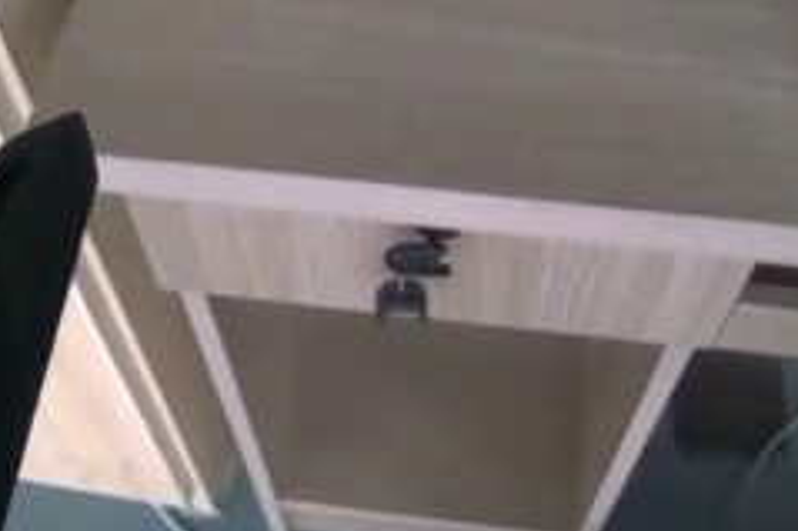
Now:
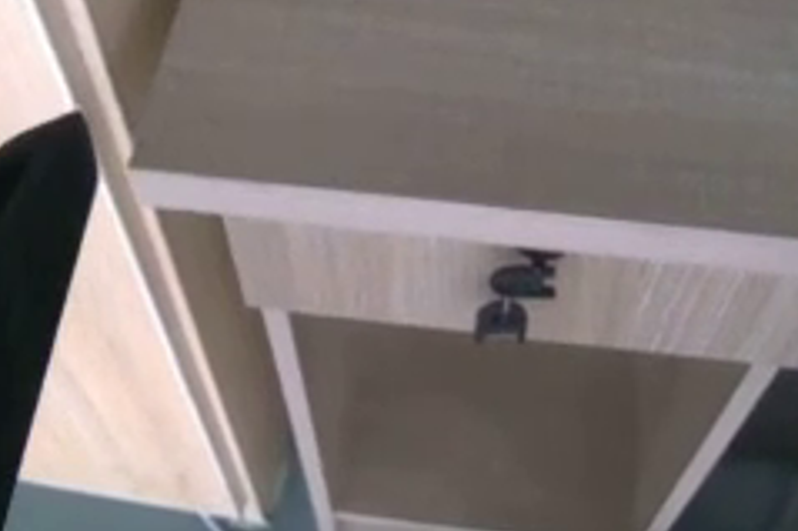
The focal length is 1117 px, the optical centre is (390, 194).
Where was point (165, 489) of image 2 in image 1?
[112, 477]
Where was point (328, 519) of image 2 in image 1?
[274, 507]
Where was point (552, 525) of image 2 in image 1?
[497, 513]
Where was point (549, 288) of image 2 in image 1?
[444, 266]
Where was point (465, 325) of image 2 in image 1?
[368, 305]
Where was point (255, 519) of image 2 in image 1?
[205, 508]
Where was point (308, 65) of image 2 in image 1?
[205, 45]
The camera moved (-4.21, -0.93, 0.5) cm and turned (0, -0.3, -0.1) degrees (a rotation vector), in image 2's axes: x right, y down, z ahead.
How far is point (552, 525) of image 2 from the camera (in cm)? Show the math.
Same point in image 1: (497, 513)
Lens distortion: small
Without the rotation = (497, 513) rotated by (0, 0.3, 0.1) degrees = (502, 513)
Parallax in x = 502 - 552 = -50 px
Pixels from centre = 502 - 390 = 112 px
Depth = (focal length * move right - pixels from centre * move ahead) / parallax = (1117 * (-4.21) - 112 * 0.5) / (-50) = (-4702.57 - 56) / (-50) = -4758.57 / (-50) = 95.2 cm
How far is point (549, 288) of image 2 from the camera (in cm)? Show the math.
Same point in image 1: (444, 266)
Lens distortion: small
Without the rotation = (444, 266) rotated by (0, 0.3, 0.1) degrees = (450, 266)
Parallax in x = 450 - 549 = -99 px
Pixels from centre = 450 - 390 = 60 px
Depth = (focal length * move right - pixels from centre * move ahead) / parallax = (1117 * (-4.21) - 60 * 0.5) / (-99) = (-4702.57 - 30) / (-99) = -4732.57 / (-99) = 47.8 cm
